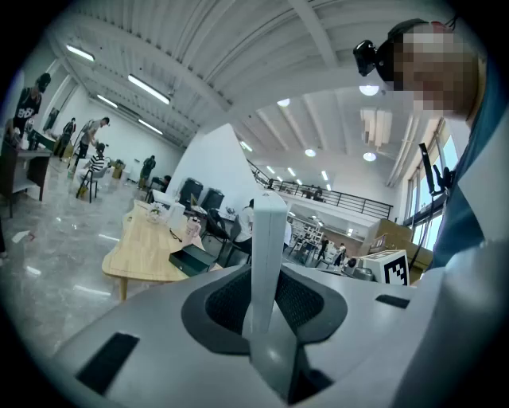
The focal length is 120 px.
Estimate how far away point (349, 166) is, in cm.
523.6
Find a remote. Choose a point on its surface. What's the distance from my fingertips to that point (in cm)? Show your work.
Where the fingertips would meet: at (266, 259), depth: about 11.0 cm
Remote: at (270, 239), depth: about 7.5 cm
Ahead = object depth - fingertip depth = 7.5 - 11.0 = -3.5 cm
Right of the fingertips: about 0.0 cm
Down from the fingertips: about -3.1 cm
Straight-line distance = sqrt(ahead^2 + right^2 + down^2) = sqrt((-3.5)^2 + 0.0^2 + (-3.1)^2) = 4.7 cm
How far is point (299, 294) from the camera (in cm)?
6.9
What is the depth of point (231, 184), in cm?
486.5
